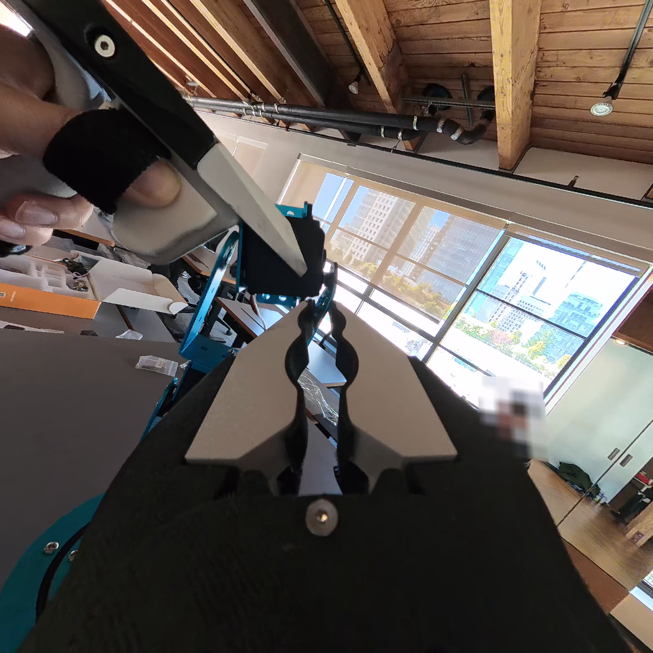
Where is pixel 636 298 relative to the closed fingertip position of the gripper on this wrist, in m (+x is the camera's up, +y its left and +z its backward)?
(0.215, -2.517, -2.072)

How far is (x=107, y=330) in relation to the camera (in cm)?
110.6

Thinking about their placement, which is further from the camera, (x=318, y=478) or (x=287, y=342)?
(x=318, y=478)

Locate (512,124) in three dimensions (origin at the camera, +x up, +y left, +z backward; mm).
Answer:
(1760, -1624, -2393)

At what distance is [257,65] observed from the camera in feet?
12.160

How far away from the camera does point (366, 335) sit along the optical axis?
0.105 meters

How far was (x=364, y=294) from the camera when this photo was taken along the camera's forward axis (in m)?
4.139

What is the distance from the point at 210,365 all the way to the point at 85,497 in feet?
0.841

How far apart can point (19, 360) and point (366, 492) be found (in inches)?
19.91

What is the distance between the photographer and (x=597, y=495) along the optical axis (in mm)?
2390

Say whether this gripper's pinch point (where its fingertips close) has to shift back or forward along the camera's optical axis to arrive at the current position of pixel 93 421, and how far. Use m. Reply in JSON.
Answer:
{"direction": "forward", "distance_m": 0.185}

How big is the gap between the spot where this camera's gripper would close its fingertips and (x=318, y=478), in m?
0.393

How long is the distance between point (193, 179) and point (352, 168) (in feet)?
15.398

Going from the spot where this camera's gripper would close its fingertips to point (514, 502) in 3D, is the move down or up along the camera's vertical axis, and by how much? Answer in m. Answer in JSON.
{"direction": "down", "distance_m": 0.049}

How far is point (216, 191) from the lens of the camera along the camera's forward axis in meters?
0.111

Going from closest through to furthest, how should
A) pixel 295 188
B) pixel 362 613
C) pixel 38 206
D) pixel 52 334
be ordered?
1. pixel 362 613
2. pixel 38 206
3. pixel 52 334
4. pixel 295 188

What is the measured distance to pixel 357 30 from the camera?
229.4cm

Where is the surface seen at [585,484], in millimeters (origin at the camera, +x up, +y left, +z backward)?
(-1382, -2273, -2402)

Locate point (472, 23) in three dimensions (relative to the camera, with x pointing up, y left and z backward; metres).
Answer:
(2.301, -1.111, -2.084)

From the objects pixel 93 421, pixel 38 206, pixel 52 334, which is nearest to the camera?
pixel 38 206

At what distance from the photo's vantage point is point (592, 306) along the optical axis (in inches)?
106.10

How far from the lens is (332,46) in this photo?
307.0 centimetres

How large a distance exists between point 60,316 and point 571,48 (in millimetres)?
3426

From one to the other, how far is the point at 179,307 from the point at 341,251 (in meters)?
3.435

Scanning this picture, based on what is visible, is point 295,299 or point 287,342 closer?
point 287,342

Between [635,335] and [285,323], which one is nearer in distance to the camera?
[285,323]

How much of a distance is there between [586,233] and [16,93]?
3.641 metres
